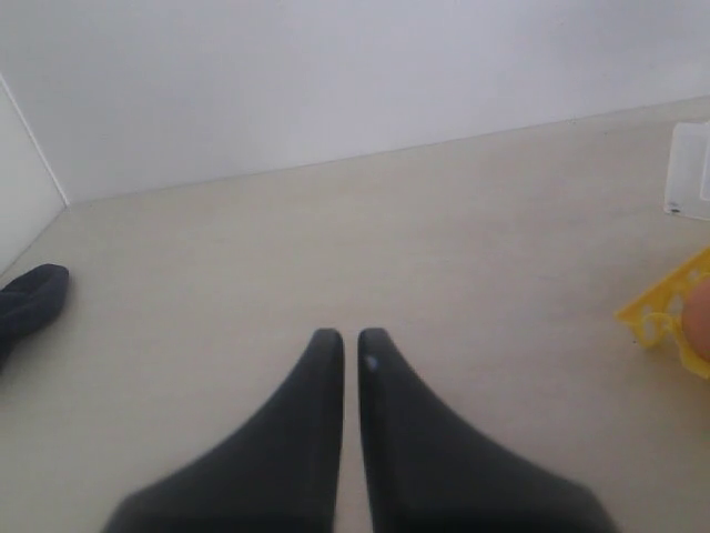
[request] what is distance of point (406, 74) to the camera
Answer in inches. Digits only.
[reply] 25.5
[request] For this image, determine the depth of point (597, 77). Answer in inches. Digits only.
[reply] 25.7
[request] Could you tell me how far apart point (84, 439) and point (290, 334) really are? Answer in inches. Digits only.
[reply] 6.2
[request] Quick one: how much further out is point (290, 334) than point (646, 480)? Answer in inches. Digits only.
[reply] 5.8
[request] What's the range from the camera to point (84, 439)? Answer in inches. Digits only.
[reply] 15.1
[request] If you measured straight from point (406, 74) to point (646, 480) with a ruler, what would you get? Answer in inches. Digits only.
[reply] 19.4
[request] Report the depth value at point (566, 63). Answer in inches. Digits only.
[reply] 25.3
